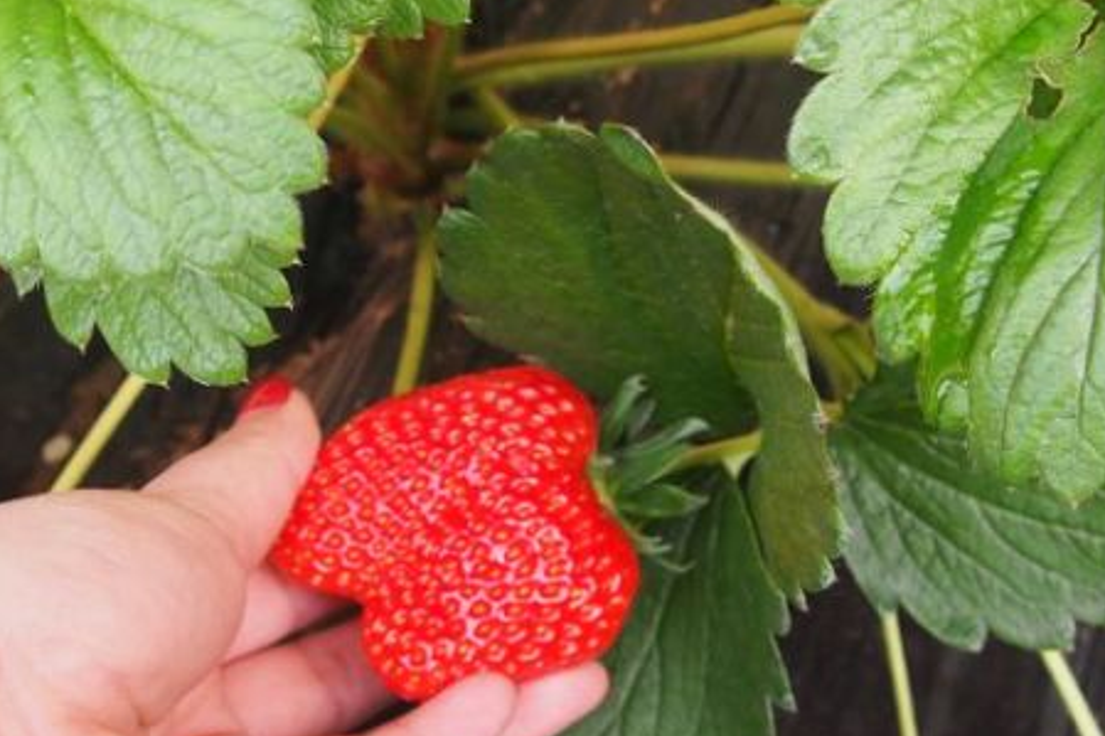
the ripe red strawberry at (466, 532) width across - 5 cm
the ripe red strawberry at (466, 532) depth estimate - 41 cm
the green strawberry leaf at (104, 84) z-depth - 34 cm
